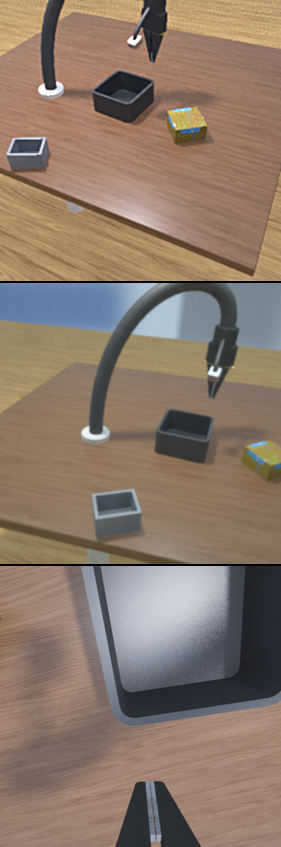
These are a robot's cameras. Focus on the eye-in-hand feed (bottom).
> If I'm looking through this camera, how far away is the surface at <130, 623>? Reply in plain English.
Seen from the camera, the surface at <130, 623> lies at a depth of 215 mm.
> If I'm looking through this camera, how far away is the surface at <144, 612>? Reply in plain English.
Seen from the camera, the surface at <144, 612> lies at a depth of 212 mm.
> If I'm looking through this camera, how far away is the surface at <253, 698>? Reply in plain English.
Seen from the camera, the surface at <253, 698> lies at a depth of 180 mm.
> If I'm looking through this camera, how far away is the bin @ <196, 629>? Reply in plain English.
Seen from the camera, the bin @ <196, 629> lies at a depth of 222 mm.
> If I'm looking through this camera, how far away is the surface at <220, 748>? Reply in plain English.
Seen from the camera, the surface at <220, 748> lies at a depth of 288 mm.
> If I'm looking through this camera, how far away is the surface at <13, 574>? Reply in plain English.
Seen from the camera, the surface at <13, 574> lies at a depth of 194 mm.
